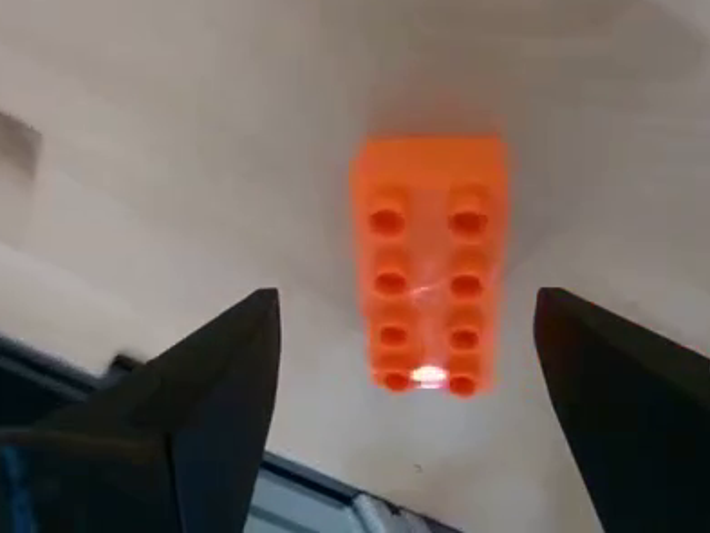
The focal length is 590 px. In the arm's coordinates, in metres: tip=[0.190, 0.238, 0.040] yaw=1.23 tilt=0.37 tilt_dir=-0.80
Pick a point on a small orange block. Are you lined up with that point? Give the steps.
Small orange block: at (429, 273)
Spot straight below the gripper: (420, 221)
Error right in the picture ≈ 0.003 m
Error up in the picture ≈ -0.014 m
Picture right, in the arm's axes = (cos(yaw), sin(yaw)) = (cos(1.23), sin(1.23)) = (0.334, 0.942)
Picture up, in the arm's axes = (-sin(yaw), cos(yaw)) = (-0.942, 0.334)
Move = error right × picture right + error up × picture up = 0.003 × (0.334, 0.942) + (-0.014) × (-0.942, 0.334) = (0.014, -0.002) m
Target = tip + move = (0.190, 0.238) + (0.014, -0.002) = (0.204, 0.236) m
Distance to move = √(0.014² + (-0.002)²) = 0.014 m
Lined up (within 0.02 m)? 0.014 < 0.02, so yes
